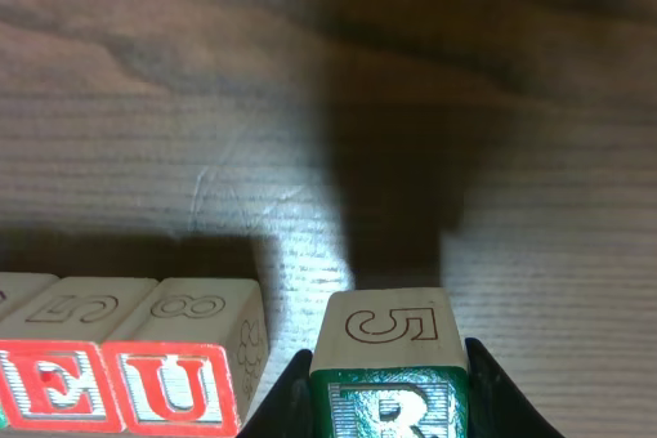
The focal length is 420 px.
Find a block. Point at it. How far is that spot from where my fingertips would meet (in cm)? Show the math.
Where the fingertips would meet: pixel (376, 383), depth: about 9.5 cm
Block: pixel (388, 369), depth: about 7.7 cm
Ahead = object depth - fingertip depth = 7.7 - 9.5 = -1.8 cm
Right of the fingertips: about 0.2 cm
Down from the fingertips: about -0.9 cm
Total distance = sqrt(ahead^2 + right^2 + down^2) = sqrt((-1.8)^2 + 0.2^2 + (-0.9)^2) = 2.0 cm
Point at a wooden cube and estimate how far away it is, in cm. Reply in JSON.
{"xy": [39, 352], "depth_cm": 9.8}
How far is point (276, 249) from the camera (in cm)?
12.0
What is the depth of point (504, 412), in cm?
6.4
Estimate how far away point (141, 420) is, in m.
0.106
